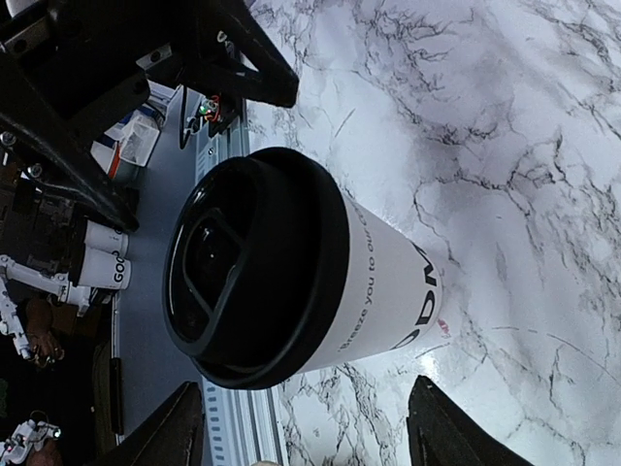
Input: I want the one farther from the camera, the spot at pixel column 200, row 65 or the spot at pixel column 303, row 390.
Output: The spot at pixel column 303, row 390
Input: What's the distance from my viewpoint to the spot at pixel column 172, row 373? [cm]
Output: ~38.9 cm
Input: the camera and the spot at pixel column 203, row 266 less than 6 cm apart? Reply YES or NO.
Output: NO
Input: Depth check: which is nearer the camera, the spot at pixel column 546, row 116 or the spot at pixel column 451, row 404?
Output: The spot at pixel column 451, row 404
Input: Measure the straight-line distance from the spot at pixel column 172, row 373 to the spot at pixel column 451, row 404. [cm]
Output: ~40.3 cm
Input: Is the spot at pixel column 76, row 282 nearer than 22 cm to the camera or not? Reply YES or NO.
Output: NO
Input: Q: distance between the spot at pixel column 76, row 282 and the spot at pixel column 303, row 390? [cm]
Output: ~52.8 cm
